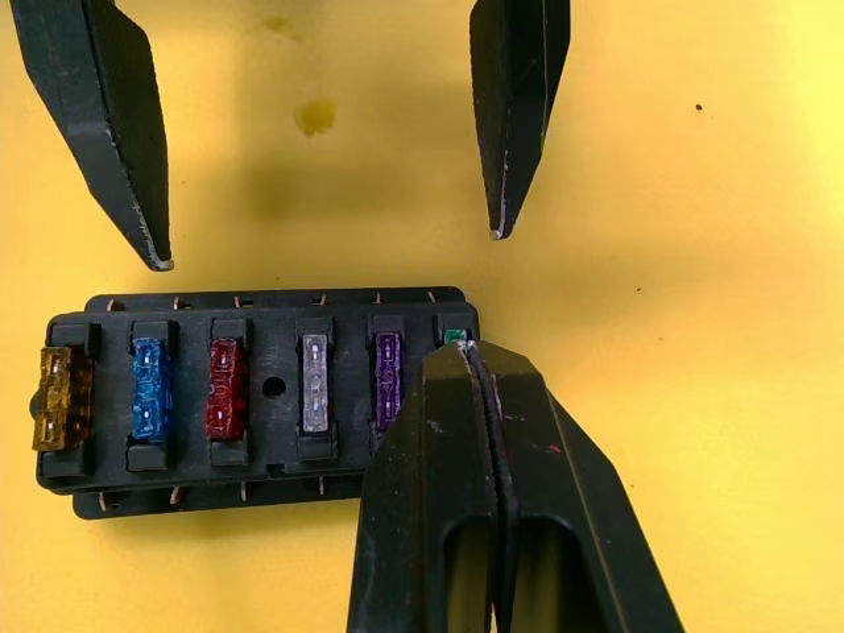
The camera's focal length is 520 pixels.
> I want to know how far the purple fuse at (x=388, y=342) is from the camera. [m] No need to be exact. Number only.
0.10
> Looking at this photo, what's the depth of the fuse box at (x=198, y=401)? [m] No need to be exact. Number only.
0.10
